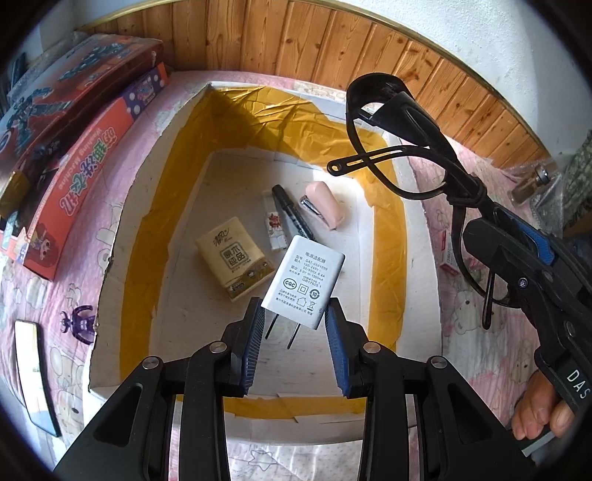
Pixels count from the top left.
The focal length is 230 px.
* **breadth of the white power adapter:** 3.0 centimetres
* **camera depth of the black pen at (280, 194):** 27.9 centimetres
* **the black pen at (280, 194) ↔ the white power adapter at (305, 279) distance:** 18.6 centimetres
